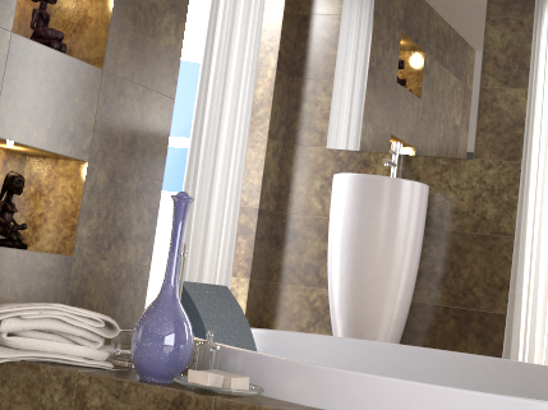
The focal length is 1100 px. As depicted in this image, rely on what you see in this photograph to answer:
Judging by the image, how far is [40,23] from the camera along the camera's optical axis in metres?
4.00

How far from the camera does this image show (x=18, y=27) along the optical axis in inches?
164

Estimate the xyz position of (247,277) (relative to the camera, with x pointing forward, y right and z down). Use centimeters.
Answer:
(563, -14, 35)

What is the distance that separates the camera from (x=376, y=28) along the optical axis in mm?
5703

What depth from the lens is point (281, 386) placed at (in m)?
2.45

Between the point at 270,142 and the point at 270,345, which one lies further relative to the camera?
the point at 270,142

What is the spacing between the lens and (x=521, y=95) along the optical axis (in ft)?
17.6

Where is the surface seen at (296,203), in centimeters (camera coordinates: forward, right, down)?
(578, 12, -1)

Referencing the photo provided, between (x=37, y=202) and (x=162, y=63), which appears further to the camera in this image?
(x=162, y=63)

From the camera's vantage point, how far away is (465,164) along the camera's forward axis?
5.45 meters

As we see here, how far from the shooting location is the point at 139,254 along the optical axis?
461 cm

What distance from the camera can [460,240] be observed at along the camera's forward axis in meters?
5.43

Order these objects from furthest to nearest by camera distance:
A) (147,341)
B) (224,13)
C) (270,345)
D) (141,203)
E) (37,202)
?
(224,13) → (141,203) → (37,202) → (270,345) → (147,341)

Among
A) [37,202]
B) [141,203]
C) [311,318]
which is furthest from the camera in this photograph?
[311,318]

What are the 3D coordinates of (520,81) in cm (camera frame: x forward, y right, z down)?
(539, 120, -61)

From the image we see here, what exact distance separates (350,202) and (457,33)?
42.0 inches

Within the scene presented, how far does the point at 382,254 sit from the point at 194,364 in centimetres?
268

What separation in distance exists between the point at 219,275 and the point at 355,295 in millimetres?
634

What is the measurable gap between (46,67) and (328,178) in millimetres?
2171

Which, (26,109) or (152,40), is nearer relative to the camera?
(26,109)

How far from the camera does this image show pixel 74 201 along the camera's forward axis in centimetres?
419

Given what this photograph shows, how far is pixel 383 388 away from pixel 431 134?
10.9ft

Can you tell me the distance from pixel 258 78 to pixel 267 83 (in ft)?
0.20
